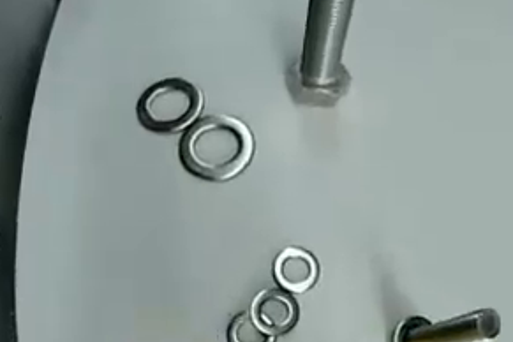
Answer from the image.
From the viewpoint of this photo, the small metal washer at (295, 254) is 16 cm away.
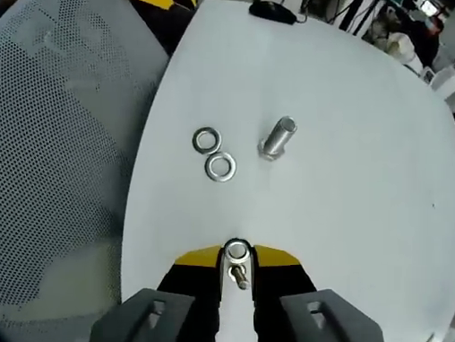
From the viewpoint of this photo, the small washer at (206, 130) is 24 cm away.
